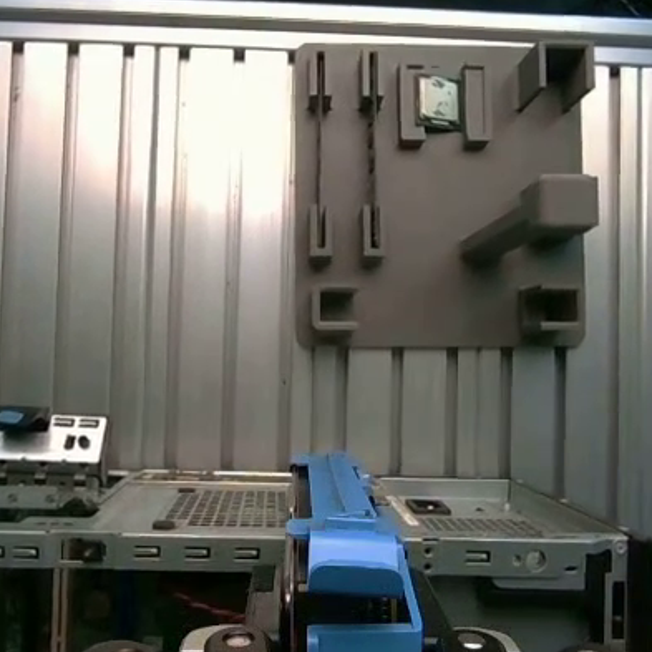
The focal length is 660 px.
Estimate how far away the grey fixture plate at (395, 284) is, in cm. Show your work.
Real size ≈ 21.4 cm
Opposite edges: (446, 47), (446, 345)
Size in the image = 345 - 47 = 298 px
Distance from the camera = focal length * real size / size in the image = 660 * 21.4 / 298 = 47.4 cm
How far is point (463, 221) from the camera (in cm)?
46.6
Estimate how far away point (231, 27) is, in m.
0.475
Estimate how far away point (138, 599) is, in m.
0.437
